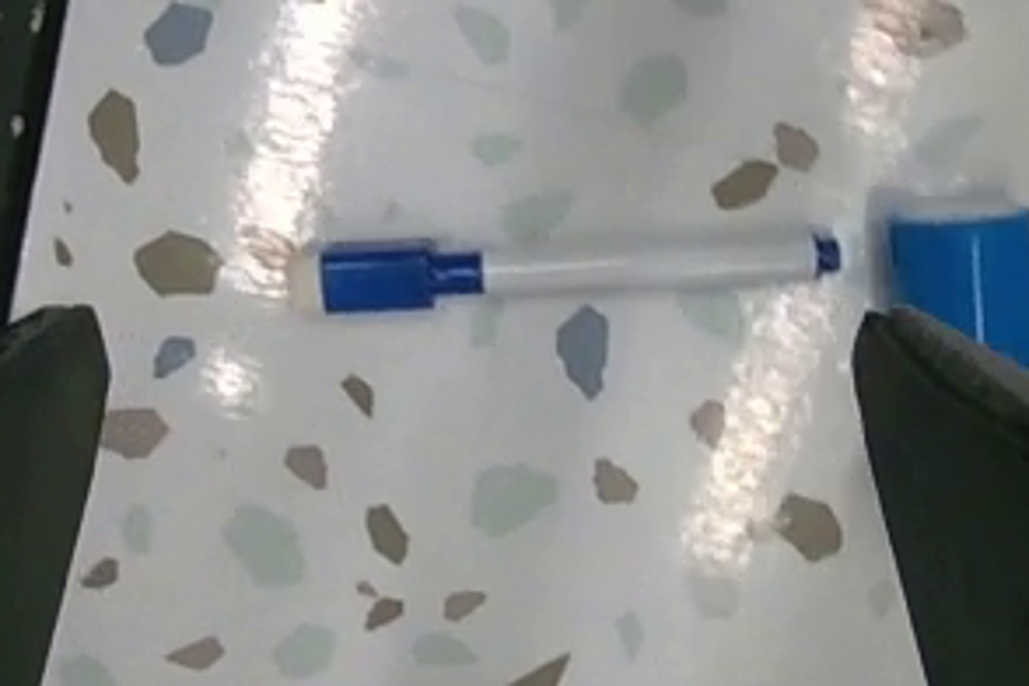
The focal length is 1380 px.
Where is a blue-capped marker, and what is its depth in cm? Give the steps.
Position in the image: (344, 278)
Edges: (291, 280), (837, 263)
Apparent size = sqrt((837 - 291)^2 + (280 - 263)^2) = 546 px
Actual size: about 11.3 cm
Depth = focal length * actual size / apparent size = 1380 * 11.3 / 546 = 28.6 cm
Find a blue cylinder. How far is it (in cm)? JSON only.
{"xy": [967, 257], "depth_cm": 25.2}
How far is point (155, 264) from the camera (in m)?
0.297
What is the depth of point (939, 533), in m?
0.124
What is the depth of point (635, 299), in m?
0.287
